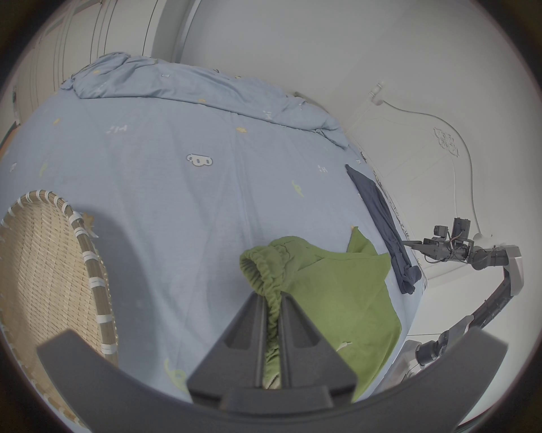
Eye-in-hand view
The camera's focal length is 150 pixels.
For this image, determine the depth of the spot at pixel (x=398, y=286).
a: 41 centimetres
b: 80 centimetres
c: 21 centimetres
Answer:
a
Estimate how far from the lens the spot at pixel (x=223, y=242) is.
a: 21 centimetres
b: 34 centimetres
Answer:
a
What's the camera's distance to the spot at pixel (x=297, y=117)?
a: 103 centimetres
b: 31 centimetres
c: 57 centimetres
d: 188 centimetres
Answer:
c
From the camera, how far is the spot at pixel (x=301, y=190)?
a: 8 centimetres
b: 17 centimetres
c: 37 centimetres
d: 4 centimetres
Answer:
c
